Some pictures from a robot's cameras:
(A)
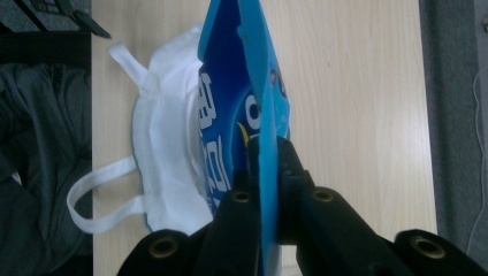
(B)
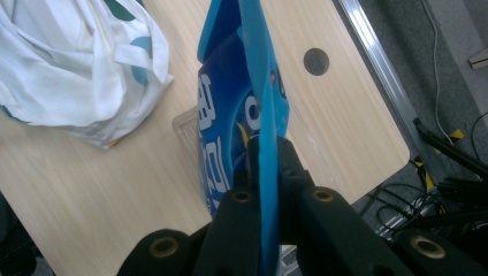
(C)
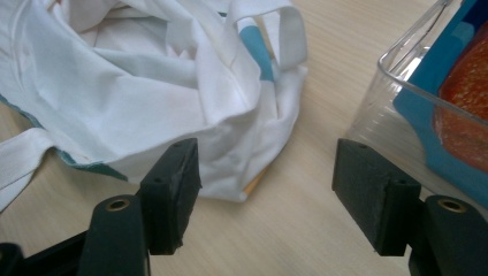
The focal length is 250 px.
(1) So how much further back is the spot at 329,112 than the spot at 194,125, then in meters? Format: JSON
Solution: {"answer_m": 0.033}
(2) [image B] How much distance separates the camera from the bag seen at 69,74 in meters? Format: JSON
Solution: {"answer_m": 0.325}
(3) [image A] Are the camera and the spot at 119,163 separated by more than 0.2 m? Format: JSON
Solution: {"answer": true}
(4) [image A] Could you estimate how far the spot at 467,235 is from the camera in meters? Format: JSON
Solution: {"answer_m": 1.172}
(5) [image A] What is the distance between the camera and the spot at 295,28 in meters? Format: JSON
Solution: {"answer_m": 0.433}
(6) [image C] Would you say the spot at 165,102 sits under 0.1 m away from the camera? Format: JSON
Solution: {"answer": false}
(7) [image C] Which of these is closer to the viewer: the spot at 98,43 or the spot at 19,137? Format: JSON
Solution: {"answer": "spot at 19,137"}
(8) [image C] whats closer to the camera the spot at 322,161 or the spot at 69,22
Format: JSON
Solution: {"answer": "spot at 322,161"}
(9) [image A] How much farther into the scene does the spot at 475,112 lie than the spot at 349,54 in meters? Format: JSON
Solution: {"answer_m": 0.777}
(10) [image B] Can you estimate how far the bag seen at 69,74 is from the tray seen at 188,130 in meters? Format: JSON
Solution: {"answer_m": 0.172}
